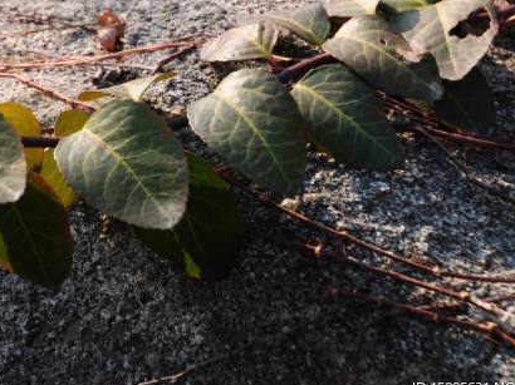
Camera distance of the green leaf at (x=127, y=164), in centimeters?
53 centimeters.
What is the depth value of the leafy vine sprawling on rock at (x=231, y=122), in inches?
22 inches.
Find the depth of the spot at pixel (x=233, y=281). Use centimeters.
54 centimeters.
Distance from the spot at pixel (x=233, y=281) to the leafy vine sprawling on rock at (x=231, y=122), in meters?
0.06 meters.
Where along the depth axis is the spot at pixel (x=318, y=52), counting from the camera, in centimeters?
60 centimeters.
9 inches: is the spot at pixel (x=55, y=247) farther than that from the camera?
Yes.
